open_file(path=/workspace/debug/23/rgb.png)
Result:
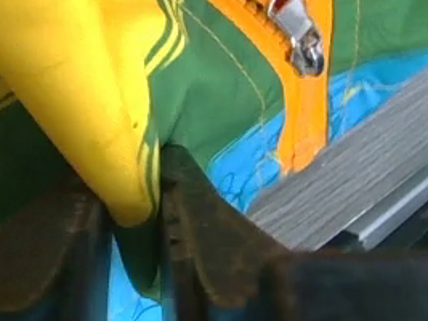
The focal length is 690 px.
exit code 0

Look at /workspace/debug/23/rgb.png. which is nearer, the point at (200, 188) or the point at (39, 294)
the point at (39, 294)
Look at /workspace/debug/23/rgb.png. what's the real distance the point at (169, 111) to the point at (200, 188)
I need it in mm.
about 23mm
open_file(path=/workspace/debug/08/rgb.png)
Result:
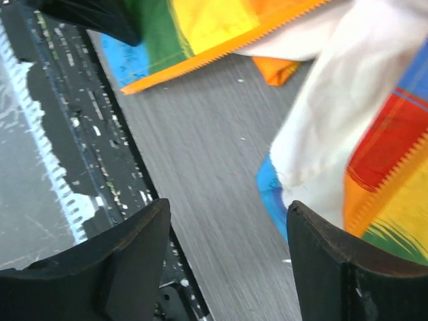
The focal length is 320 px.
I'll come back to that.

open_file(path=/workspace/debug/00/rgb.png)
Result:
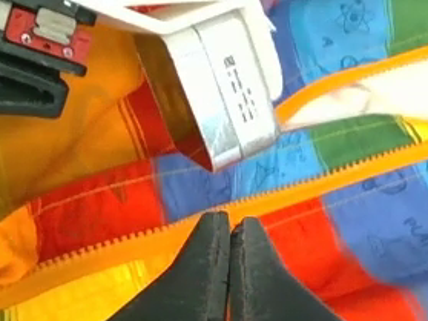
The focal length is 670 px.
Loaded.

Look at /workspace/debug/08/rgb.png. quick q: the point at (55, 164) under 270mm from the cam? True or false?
false
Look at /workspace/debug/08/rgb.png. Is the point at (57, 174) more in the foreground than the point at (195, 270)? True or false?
false
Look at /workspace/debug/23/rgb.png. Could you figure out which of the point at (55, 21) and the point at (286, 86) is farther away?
the point at (286, 86)
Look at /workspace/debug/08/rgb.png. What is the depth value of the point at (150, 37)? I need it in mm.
about 274mm
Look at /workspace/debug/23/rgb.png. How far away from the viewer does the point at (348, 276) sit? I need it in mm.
about 36mm
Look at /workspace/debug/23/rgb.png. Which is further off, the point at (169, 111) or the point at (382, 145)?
the point at (382, 145)
